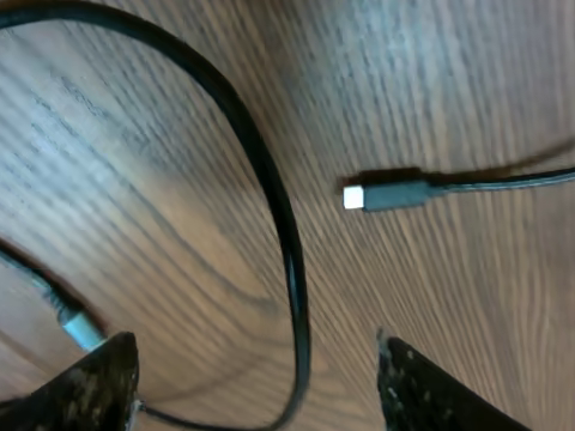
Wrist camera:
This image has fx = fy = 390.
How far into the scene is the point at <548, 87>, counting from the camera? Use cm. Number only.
12.5
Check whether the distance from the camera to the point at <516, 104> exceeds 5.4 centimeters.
Yes
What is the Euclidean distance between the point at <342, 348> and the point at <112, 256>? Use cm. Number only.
12.1
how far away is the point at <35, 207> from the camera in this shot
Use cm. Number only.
13.3
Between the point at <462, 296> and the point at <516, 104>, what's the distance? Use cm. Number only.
9.1
